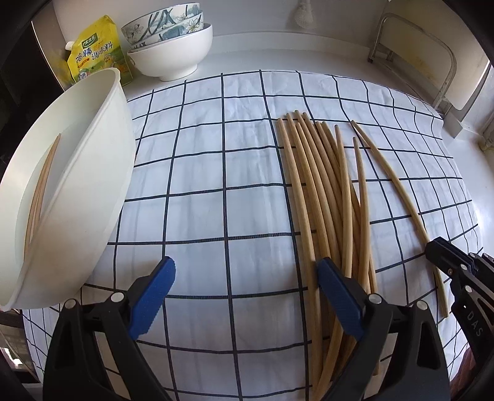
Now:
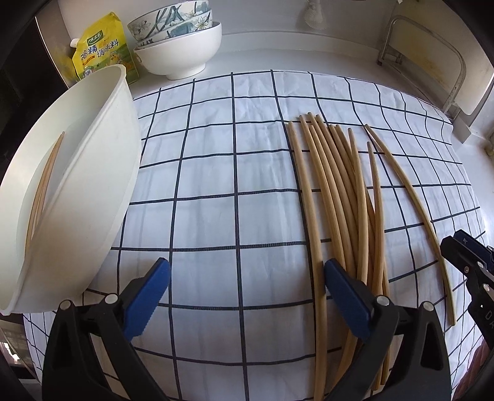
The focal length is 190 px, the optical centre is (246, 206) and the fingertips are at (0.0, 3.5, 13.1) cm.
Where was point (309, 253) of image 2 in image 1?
[294, 243]
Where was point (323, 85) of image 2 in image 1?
[310, 83]
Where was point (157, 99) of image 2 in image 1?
[150, 100]
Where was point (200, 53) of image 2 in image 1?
[191, 55]
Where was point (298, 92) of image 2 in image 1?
[285, 90]
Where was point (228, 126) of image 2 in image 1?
[218, 125]
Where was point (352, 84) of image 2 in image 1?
[339, 82]
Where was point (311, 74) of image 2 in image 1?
[298, 73]
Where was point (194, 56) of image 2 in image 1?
[185, 58]
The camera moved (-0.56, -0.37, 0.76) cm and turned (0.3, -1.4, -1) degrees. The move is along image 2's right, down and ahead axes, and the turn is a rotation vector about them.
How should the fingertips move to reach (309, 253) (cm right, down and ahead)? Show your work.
In image 1: (294, 243)
Lens distortion: too large to triangulate
Depth by eye ≈ 11.7 cm
Right of the camera ≈ 4.1 cm
Down from the camera ≈ 3.0 cm
From the fingertips = (right, down, depth) - fingertips = (4.1, 3.0, 11.7) - (0.0, 3.5, 13.1) = (4.1, -0.5, -1.4) cm
Between the fingers? maybe
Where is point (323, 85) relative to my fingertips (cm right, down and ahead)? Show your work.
In image 1: (310, 83)
Lens distortion: too large to triangulate
Depth by eye ≈ 17.5 cm
Right of the camera ≈ 9.0 cm
Down from the camera ≈ -14.3 cm
From the fingertips = (right, down, depth) - fingertips = (9.0, -14.3, 17.5) - (0.0, 3.5, 13.1) = (9.0, -17.8, 4.4) cm
Between the fingers? no
